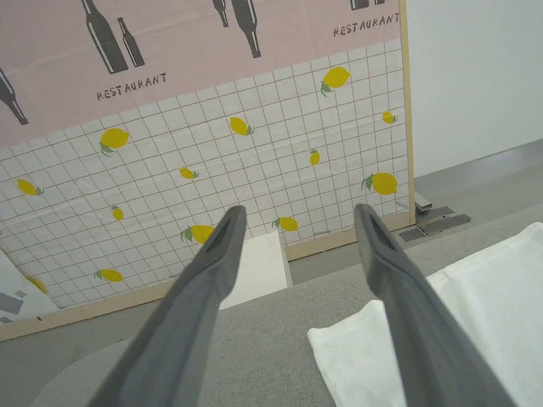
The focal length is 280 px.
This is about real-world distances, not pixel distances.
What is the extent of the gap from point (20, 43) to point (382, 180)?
3.245 ft

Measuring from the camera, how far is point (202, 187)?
2.692 ft

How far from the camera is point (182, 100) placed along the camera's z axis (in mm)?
698

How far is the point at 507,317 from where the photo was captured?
10.60 inches

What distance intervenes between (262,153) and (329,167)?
208 mm

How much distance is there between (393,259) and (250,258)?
0.78 m

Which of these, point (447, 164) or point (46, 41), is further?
point (447, 164)

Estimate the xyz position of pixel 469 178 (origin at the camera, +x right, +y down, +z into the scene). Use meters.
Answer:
(0.843, -0.105, 1.108)

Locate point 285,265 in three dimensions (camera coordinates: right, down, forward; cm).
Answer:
(4.3, 18.4, 83.1)

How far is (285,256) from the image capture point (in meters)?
0.90

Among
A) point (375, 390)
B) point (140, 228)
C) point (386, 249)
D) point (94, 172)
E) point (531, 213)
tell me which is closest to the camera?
point (386, 249)

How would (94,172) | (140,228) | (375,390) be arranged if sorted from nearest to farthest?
(375,390) < (94,172) < (140,228)

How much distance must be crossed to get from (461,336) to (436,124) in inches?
43.81

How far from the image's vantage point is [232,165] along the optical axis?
79.5cm

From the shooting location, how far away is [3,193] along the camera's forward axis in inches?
30.28

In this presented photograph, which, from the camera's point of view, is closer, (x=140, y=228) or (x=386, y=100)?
(x=386, y=100)

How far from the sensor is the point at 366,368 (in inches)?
10.82

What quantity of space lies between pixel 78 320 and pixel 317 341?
1073 mm

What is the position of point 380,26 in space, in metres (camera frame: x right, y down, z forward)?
(0.273, -0.448, 0.655)

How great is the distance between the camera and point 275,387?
0.954ft

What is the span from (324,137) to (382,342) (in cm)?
59.4

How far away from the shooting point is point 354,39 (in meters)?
0.67

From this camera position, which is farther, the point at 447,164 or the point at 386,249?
the point at 447,164
